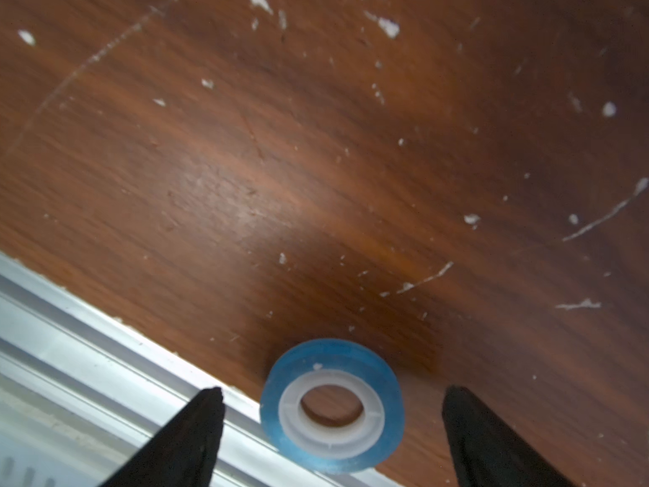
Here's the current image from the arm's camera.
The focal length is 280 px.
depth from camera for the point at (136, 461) 2.6 in
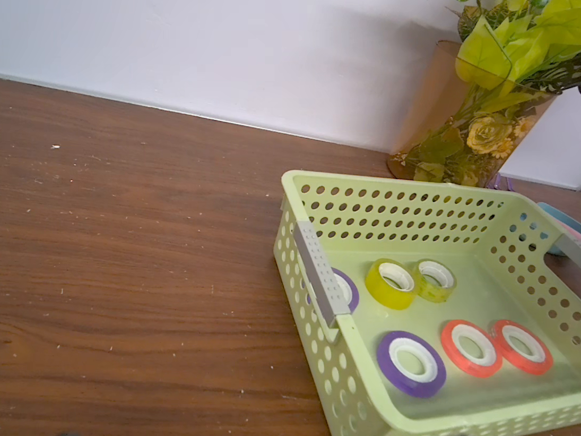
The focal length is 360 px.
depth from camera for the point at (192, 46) 19.8 in
